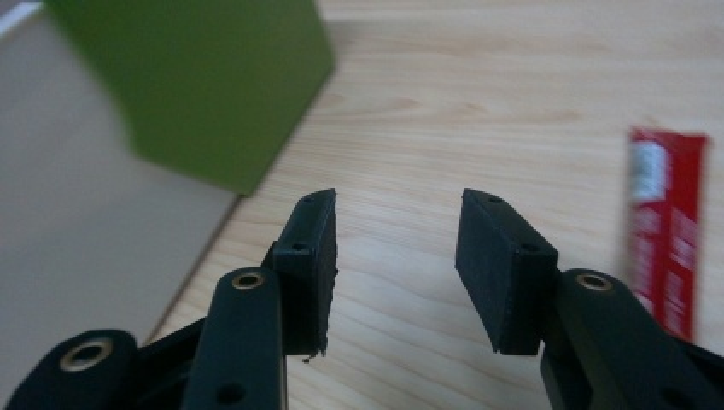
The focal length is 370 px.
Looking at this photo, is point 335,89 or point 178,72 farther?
point 335,89

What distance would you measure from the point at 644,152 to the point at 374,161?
12.3 cm

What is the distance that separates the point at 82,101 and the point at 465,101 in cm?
17.8

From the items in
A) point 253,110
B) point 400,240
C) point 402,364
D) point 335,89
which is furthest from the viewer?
point 335,89

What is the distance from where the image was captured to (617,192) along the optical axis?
0.156 m

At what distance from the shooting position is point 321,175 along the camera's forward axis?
0.668 feet

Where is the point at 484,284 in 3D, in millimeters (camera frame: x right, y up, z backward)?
(29, -19, -88)

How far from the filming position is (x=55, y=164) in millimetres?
121

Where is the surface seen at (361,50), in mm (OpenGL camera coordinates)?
(0, 112, -270)

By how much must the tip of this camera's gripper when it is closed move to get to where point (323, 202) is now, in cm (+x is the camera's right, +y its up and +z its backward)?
(-1.9, 0.7, 1.5)

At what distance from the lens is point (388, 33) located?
27.6 cm

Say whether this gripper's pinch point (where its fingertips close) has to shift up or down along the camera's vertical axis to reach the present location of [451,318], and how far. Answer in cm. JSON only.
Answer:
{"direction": "down", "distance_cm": 3.7}

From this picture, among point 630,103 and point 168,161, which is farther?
point 630,103

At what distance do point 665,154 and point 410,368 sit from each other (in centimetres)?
14.0

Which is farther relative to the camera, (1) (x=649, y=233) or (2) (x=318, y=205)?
(1) (x=649, y=233)

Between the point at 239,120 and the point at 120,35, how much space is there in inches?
2.53

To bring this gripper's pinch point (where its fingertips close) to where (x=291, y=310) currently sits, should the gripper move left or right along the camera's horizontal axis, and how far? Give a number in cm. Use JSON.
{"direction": "left", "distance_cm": 2.3}

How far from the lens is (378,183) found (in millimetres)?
191

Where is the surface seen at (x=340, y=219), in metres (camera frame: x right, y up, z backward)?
(-0.010, -0.007, -0.182)

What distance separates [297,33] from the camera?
21.3 centimetres

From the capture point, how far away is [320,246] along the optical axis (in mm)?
79

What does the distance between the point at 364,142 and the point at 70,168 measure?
0.134 m

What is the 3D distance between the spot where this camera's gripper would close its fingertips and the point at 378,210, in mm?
68

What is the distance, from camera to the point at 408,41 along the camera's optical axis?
262 millimetres

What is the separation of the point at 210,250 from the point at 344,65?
156 millimetres

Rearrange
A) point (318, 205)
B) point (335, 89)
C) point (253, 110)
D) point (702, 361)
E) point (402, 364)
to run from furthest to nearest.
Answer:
point (335, 89)
point (253, 110)
point (402, 364)
point (318, 205)
point (702, 361)

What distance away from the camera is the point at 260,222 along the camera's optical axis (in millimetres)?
193
